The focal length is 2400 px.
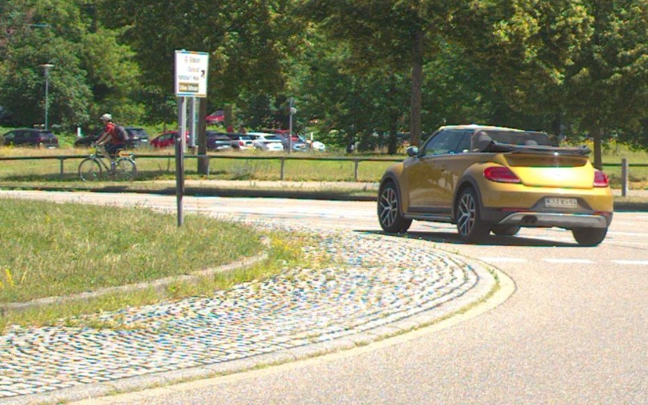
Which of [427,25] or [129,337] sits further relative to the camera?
[427,25]

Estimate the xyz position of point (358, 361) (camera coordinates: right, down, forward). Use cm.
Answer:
(20, 93, 1411)

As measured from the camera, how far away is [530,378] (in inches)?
526

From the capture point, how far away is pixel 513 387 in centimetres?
1305

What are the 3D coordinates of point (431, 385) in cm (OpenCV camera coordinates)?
(58, 99, 1301)

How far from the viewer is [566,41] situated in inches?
2285

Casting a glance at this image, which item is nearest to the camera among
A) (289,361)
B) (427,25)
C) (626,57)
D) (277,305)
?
(289,361)

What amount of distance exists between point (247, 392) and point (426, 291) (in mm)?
6146

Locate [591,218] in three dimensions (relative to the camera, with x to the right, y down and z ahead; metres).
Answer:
(3.14, 0.20, 28.08)

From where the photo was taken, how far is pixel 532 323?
1685 centimetres

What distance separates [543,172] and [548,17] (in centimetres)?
2850

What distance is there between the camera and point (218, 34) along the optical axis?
232ft

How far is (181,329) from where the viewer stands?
14915 millimetres

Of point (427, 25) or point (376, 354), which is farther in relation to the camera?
point (427, 25)

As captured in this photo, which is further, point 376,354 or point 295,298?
point 295,298

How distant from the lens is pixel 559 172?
28114 mm

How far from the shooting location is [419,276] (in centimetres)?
2038

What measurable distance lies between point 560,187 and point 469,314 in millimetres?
10988

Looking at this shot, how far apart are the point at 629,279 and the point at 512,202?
6.12 m

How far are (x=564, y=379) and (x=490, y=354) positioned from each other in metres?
1.19

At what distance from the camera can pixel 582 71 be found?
2306 inches

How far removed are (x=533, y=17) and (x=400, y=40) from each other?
464 cm

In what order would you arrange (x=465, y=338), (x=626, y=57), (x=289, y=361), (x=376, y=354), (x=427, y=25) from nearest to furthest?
1. (x=289, y=361)
2. (x=376, y=354)
3. (x=465, y=338)
4. (x=427, y=25)
5. (x=626, y=57)
